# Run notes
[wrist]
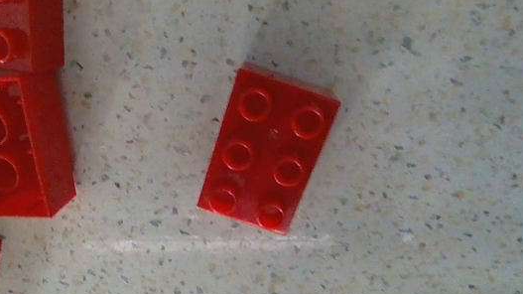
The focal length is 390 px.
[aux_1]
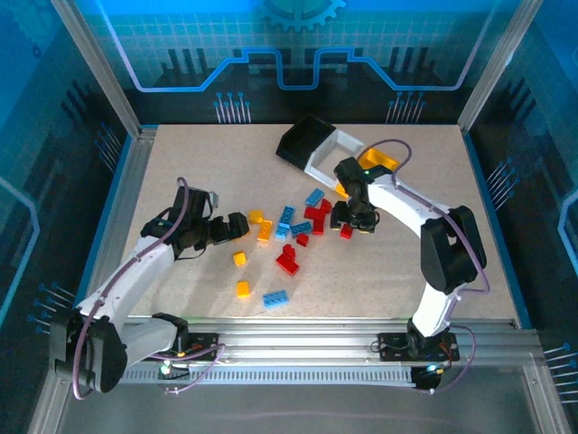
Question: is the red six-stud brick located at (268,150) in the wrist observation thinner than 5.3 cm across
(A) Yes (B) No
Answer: (A) Yes

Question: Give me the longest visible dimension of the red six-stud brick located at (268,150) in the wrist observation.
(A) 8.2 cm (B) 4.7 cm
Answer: (B) 4.7 cm

